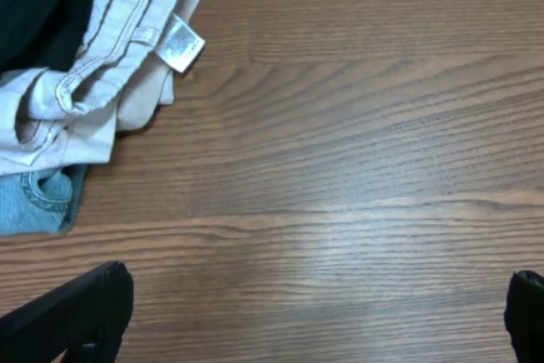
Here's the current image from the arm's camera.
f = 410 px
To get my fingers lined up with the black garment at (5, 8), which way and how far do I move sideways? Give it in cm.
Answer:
18.9 cm left.
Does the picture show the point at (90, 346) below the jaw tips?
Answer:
Yes.
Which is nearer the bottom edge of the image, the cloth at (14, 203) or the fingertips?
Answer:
The fingertips are nearer the bottom of the image than the cloth at (14, 203).
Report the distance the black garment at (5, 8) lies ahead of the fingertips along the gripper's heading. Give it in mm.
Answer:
Roughly 179 mm ahead of the tips.
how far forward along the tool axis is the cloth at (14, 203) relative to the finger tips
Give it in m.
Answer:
About 0.144 m along the axis.
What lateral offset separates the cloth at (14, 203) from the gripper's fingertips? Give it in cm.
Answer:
From here, 19.8 cm left.
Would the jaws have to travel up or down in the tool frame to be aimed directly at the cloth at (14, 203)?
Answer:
The gripper should go down.
